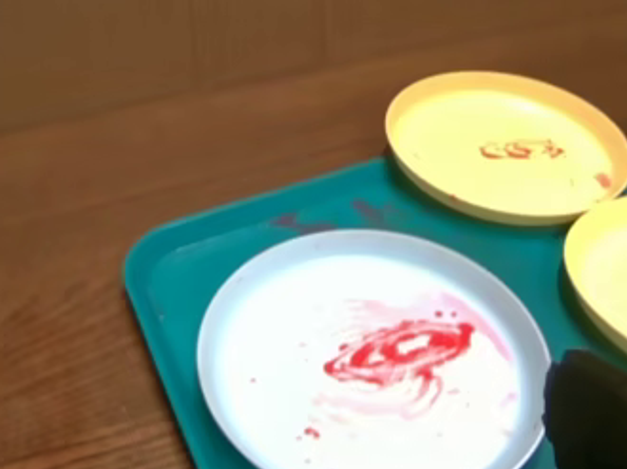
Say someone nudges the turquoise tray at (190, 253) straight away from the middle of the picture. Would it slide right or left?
left

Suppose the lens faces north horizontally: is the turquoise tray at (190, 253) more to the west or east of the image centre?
west

